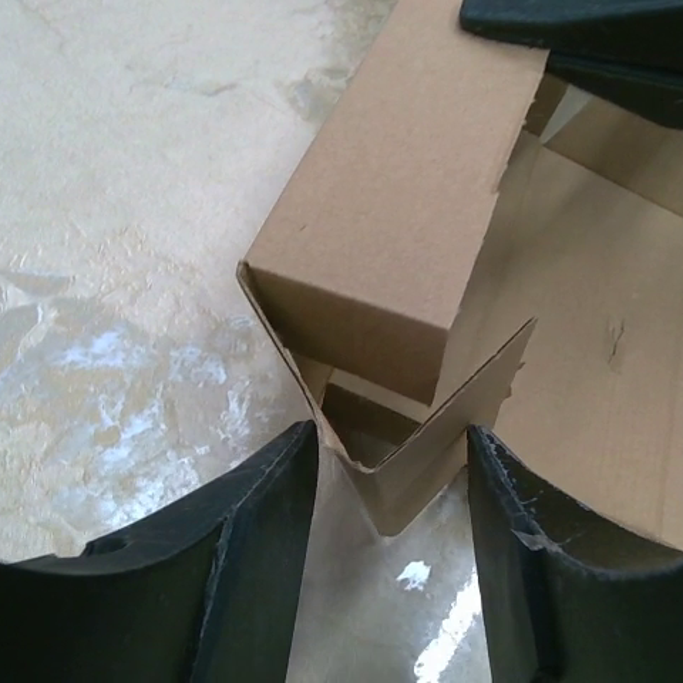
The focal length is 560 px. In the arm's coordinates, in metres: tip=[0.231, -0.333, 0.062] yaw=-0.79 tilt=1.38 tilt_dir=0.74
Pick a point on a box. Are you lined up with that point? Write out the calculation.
Box: at (437, 252)
Spot straight below the gripper: (364, 492)
Error right in the picture ≈ 0.001 m
Error up in the picture ≈ 0.025 m
Picture right, in the arm's axes = (cos(yaw), sin(yaw)) = (cos(-0.79), sin(-0.79)) = (0.704, -0.710)
Picture up, in the arm's axes = (-sin(yaw), cos(yaw)) = (0.710, 0.704)
Move = error right * picture right + error up * picture up = 0.001 * (0.704, -0.710) + 0.025 * (0.710, 0.704) = (0.018, 0.017) m
Target = tip + move = (0.231, -0.333) + (0.018, 0.017) = (0.249, -0.316) m
Length of the move = sqrt(0.018^2 + 0.017^2) = 0.025 m
Lined up (within 0.02 m)? 0.025 >= 0.02, so no
